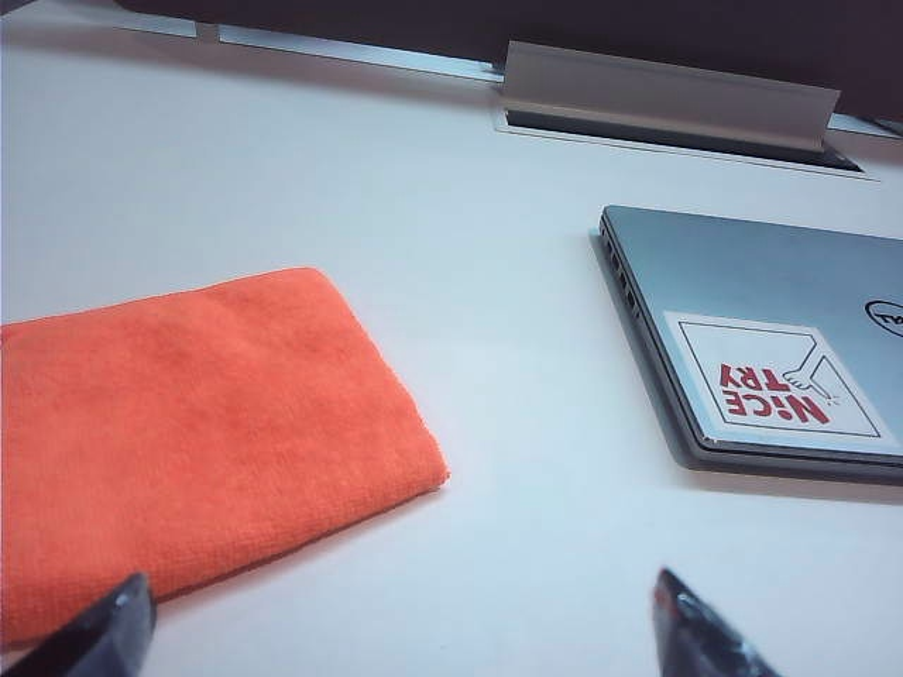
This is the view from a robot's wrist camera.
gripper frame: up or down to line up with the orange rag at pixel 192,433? Down
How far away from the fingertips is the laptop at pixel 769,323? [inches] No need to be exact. Approx. 13 inches
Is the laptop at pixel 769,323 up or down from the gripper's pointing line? Down
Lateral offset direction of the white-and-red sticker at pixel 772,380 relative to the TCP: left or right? Right
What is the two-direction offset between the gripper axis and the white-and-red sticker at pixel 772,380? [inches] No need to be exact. Right: 6 inches / down: 4 inches
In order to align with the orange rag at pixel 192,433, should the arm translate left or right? Left
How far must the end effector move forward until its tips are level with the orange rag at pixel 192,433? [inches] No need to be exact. Approx. 5 inches
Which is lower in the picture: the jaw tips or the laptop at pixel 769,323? The jaw tips
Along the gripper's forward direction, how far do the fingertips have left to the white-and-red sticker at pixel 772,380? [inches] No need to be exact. Approx. 8 inches
